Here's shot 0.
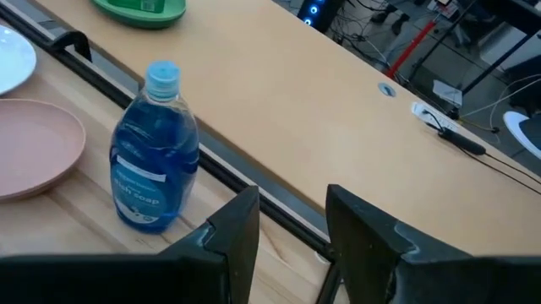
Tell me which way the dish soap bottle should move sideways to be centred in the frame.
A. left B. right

B. right

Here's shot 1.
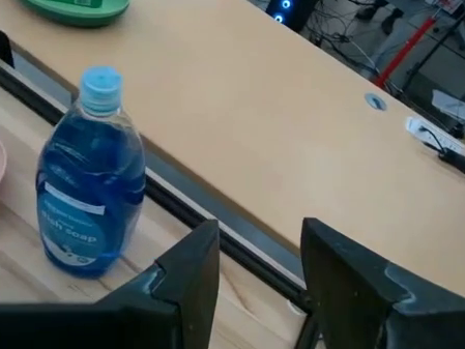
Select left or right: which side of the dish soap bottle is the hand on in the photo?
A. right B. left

A. right

